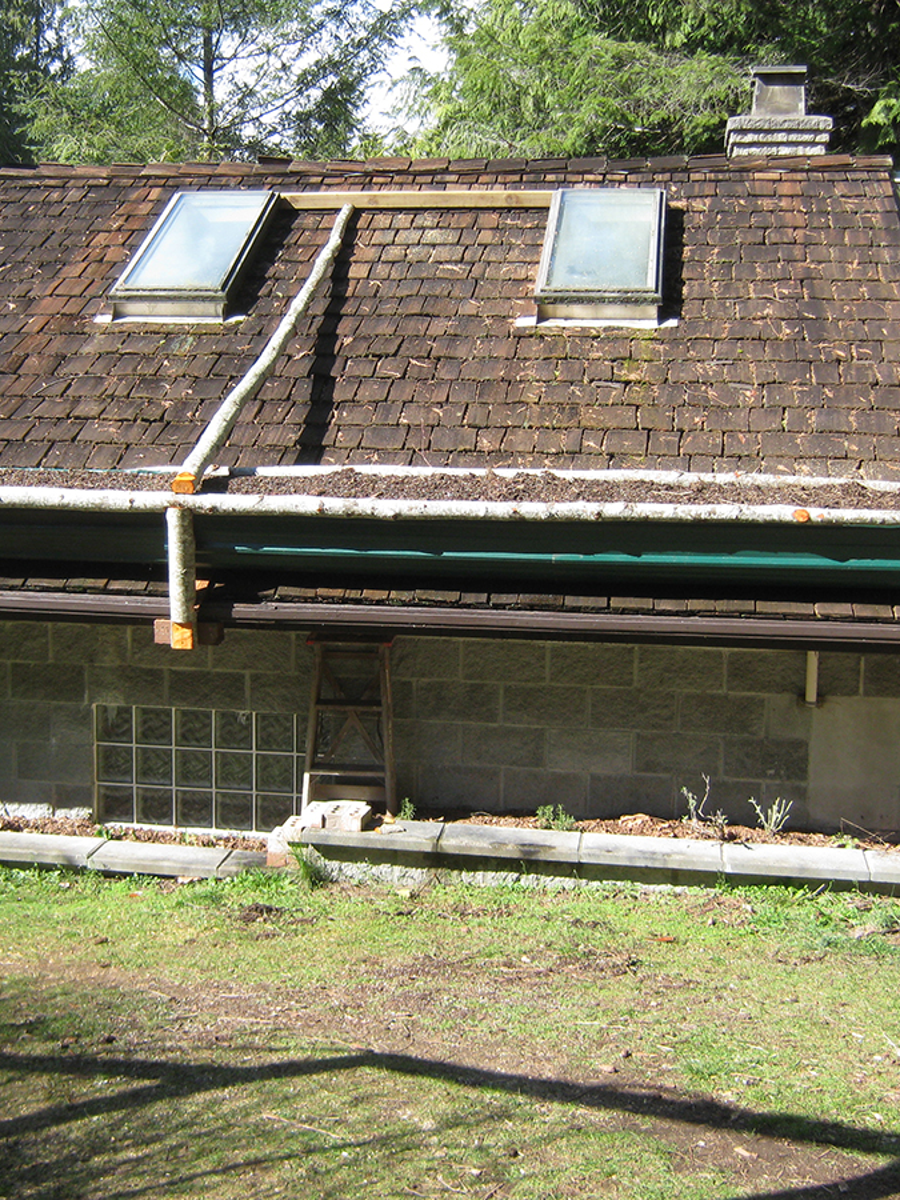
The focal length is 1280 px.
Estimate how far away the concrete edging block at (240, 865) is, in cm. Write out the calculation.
Edge pixels: (216, 870), (266, 858)
Real span ≈ 30.0 cm
Apparent span = √((266 - 216)² + (870 - 858)²) = 51 px
Depth = focal length × real span / apparent span = 1280 × 30.0 / 51 = 752.9 cm
